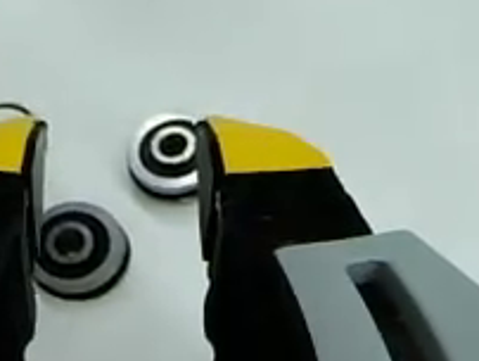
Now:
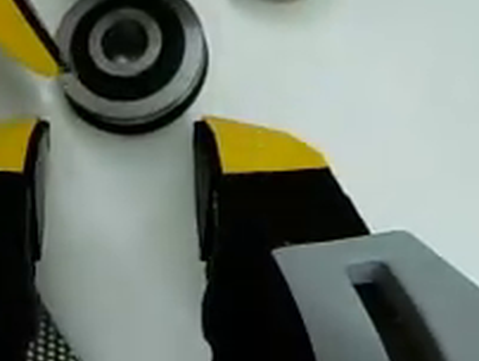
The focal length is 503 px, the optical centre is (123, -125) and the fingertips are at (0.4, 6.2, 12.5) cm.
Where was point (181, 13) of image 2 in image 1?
[106, 223]
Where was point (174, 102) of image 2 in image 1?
[108, 276]
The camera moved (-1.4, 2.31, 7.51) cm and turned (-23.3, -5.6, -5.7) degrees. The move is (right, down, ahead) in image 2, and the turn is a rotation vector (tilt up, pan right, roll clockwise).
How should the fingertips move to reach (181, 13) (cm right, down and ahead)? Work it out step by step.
Match in image 1: (106, 223)
Lens distortion: too large to triangulate
Estimated depth ≈ 13.3 cm
Right of the camera = (x − centre x) × depth / focal length = (181 − 123) × 13.3 / 503 = 1.5 cm
Down from the camera = (y − centre y) × depth / focal length = (13 − (-125)) × 13.3 / 503 = 3.6 cm
From the fingertips = (right, down, depth) − fingertips = (1.5, 3.6, 13.3) − (0.4, 6.2, 12.5) = (1.1, -2.6, 0.8) cm
Between the fingers? no
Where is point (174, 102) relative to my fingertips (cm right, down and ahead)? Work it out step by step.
Match in image 1: (108, 276)
Lens distortion: too large to triangulate
Estimated depth ≈ 12.1 cm
Right of the camera ≈ 1.3 cm
Down from the camera ≈ 5.9 cm
From the fingertips = (right, down, depth) − fingertips = (1.3, 5.9, 12.1) − (0.4, 6.2, 12.5) = (0.9, -0.3, -0.4) cm
Between the fingers? yes
